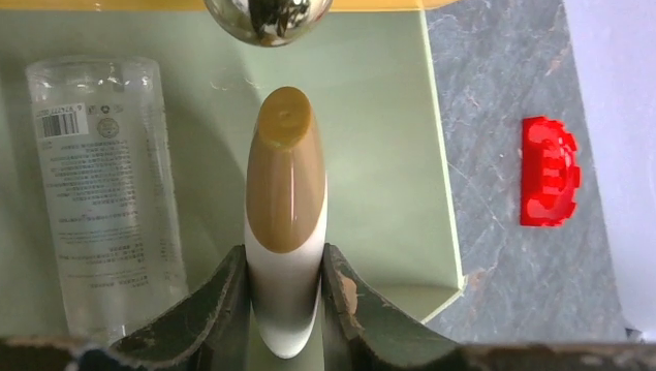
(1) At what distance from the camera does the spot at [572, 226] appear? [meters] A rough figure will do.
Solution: 0.48
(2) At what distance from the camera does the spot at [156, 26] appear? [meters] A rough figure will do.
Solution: 0.17
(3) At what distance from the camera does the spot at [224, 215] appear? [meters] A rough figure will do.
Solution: 0.19
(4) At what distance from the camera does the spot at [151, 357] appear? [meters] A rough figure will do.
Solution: 0.06
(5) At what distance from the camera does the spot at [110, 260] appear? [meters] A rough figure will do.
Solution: 0.13
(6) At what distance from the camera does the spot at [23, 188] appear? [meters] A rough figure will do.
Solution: 0.16
